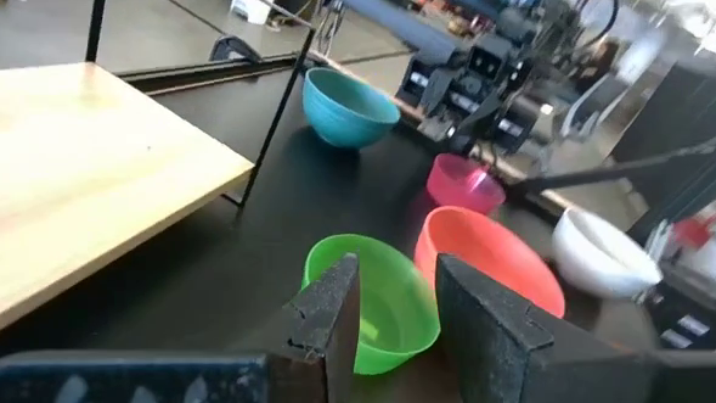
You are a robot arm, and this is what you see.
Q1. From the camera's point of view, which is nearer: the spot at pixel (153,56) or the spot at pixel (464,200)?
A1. The spot at pixel (464,200).

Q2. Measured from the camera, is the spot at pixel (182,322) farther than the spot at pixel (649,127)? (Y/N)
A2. N.

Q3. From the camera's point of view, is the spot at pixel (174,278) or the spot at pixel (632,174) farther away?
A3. The spot at pixel (632,174).

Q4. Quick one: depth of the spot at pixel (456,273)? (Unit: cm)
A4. 8.9 cm.

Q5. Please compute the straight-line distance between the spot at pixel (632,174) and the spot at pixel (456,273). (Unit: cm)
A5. 73.2 cm.

